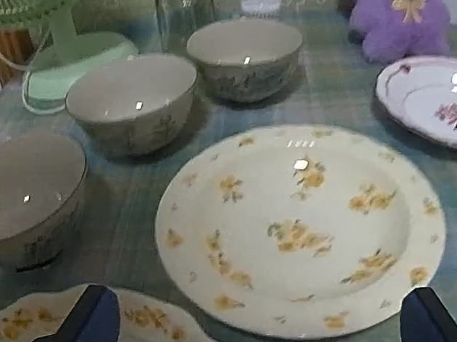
Input: With the gripper opened to 160 mm, will the round yellow-flower plate located at x=299, y=230 fit between the fingers?
1: No
2: Yes
Output: 1
Input: how far away is the round yellow-flower plate located at x=299, y=230 from the camera in this shot
1: 673 mm
2: 167 mm
3: 336 mm
Output: 3
